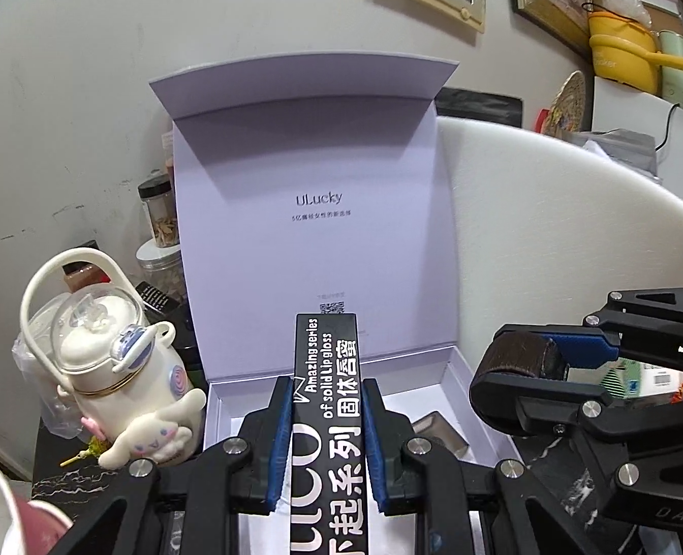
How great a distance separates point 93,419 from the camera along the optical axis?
150mm

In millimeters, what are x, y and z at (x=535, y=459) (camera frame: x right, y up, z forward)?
(188, -165, 215)

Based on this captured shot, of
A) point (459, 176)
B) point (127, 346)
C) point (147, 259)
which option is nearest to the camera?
point (127, 346)

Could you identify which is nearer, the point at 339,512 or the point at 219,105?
the point at 339,512

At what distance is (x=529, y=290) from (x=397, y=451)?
190mm

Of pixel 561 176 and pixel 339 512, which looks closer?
pixel 339 512

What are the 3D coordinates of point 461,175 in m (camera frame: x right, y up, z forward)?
(0.100, 0.086, 0.237)

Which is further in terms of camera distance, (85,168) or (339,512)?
(85,168)

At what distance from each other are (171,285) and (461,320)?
324 millimetres

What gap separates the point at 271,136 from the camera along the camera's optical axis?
8.75 inches

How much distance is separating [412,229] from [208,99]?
192mm

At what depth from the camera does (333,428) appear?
9.7 centimetres

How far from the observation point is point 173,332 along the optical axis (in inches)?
8.19

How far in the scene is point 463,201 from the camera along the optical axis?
24.1cm

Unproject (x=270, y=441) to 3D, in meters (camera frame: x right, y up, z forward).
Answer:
(-0.020, -0.046, 0.077)

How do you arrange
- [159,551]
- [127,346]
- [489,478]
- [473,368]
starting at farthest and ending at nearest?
[473,368] > [127,346] > [489,478] > [159,551]

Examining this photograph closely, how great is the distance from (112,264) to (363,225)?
0.642ft

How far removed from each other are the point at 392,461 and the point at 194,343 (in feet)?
0.741

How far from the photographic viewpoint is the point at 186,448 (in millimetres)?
189

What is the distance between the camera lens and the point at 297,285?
0.777 ft

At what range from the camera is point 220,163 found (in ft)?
0.714

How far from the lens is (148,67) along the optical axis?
0.857 feet

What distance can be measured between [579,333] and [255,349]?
0.719 ft
